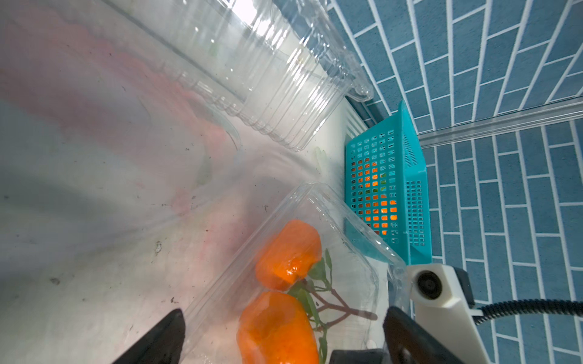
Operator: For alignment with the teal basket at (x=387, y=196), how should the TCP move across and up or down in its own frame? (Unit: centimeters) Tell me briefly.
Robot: Move the gripper 15.6 cm right and 5.6 cm down.
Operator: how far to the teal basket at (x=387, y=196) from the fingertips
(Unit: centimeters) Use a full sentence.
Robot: Right now, the teal basket at (x=387, y=196) is 27.0 cm from the gripper tips.
